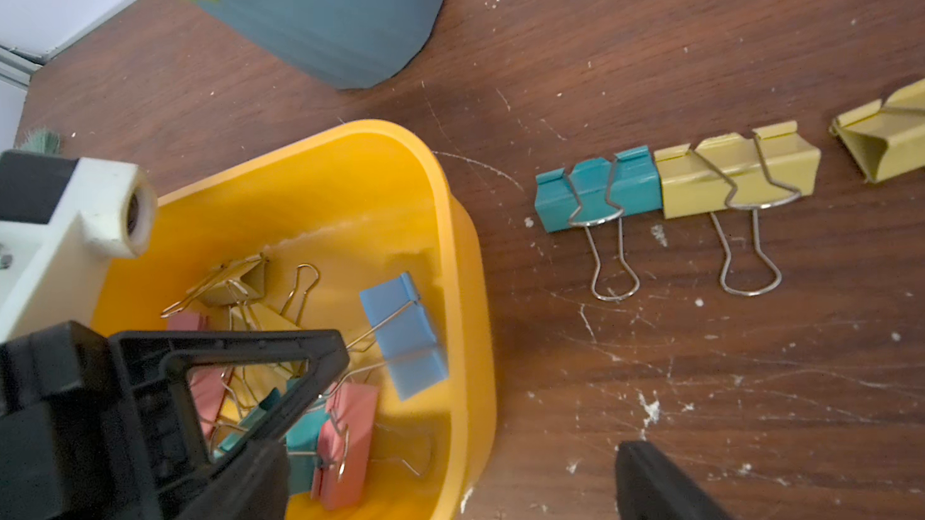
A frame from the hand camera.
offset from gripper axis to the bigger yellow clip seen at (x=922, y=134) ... 16 cm to the right and 5 cm up.
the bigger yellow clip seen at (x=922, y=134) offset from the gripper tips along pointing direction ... 8 cm.
